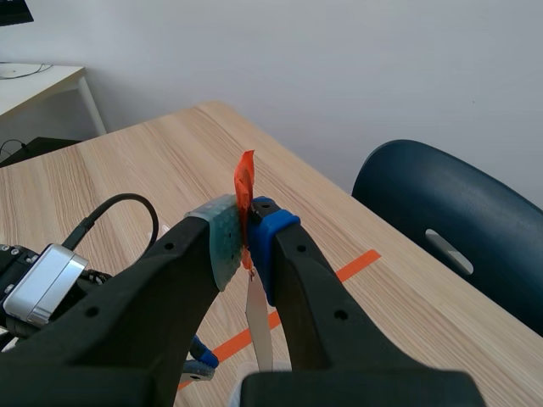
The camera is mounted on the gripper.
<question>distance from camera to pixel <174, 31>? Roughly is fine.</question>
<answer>Approximately 1019 millimetres</answer>
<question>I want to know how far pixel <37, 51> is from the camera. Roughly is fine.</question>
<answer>Approximately 1203 millimetres</answer>
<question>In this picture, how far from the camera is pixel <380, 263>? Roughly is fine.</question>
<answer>Approximately 511 millimetres</answer>
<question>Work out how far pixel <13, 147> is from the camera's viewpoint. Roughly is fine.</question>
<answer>Approximately 1360 millimetres</answer>
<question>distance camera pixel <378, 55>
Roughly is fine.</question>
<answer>Approximately 818 millimetres</answer>
